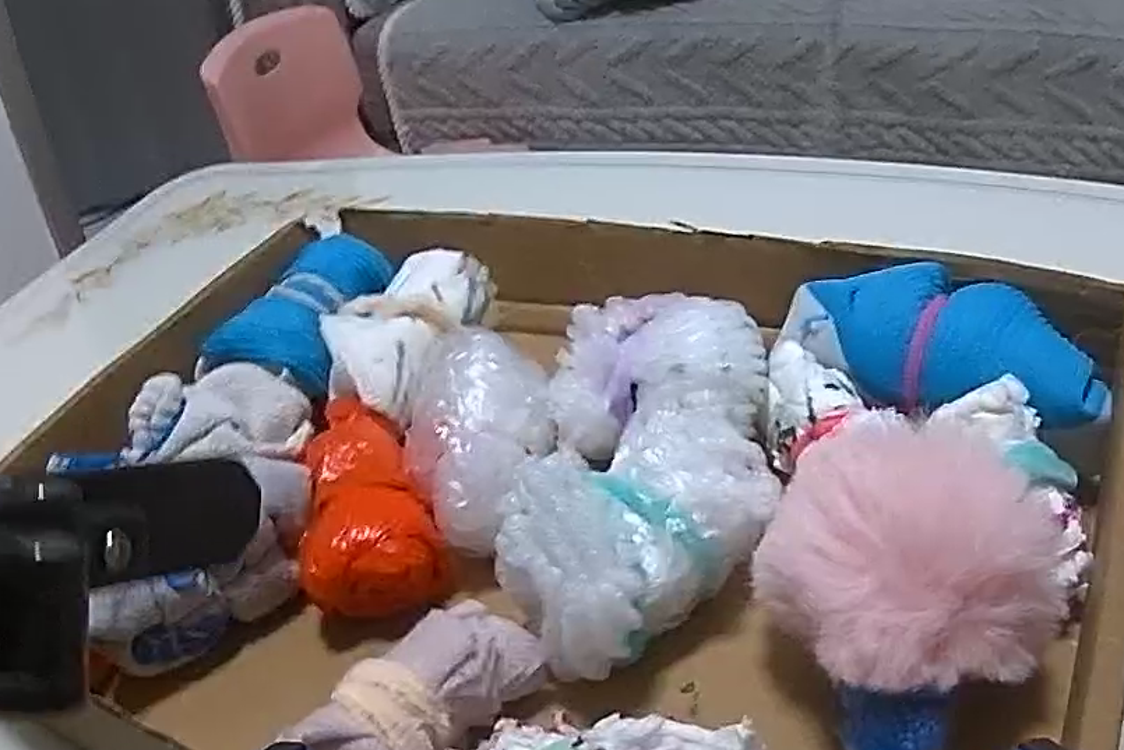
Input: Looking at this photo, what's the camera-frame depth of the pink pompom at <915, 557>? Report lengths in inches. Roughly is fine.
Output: 8in.
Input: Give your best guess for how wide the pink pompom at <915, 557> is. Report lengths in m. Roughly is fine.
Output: 0.06m.
